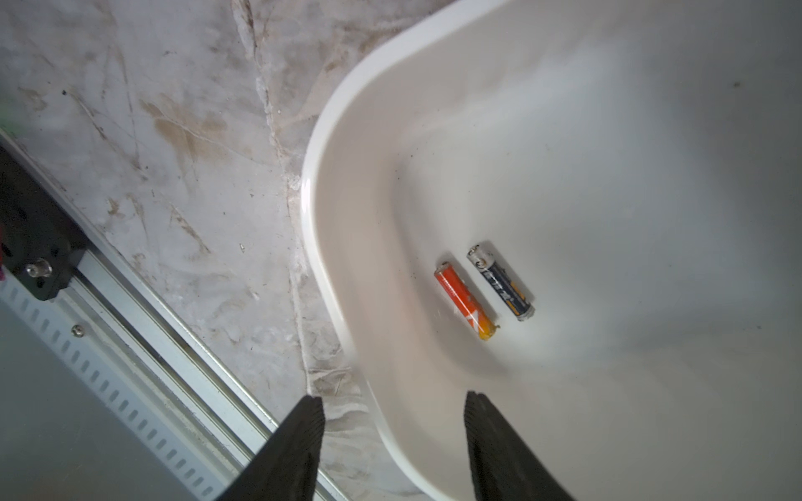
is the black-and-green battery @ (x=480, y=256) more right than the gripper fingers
yes
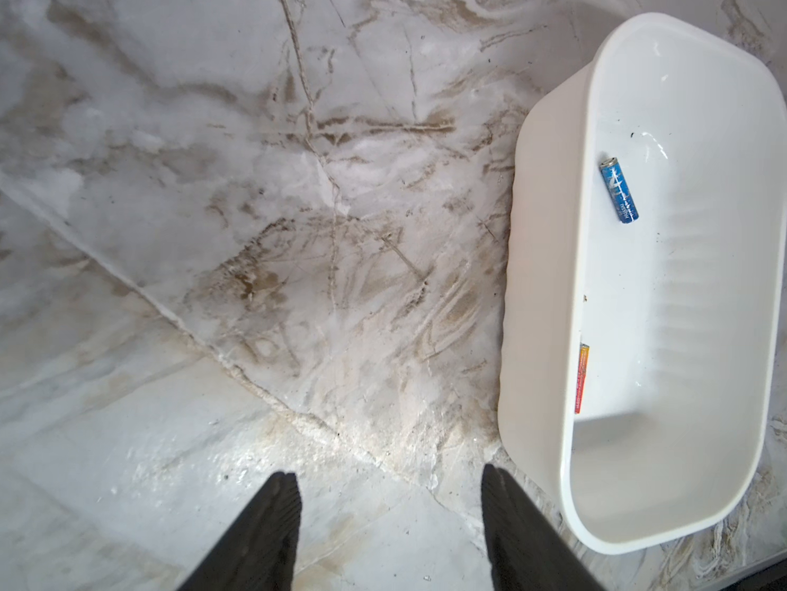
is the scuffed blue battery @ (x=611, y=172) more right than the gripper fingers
yes
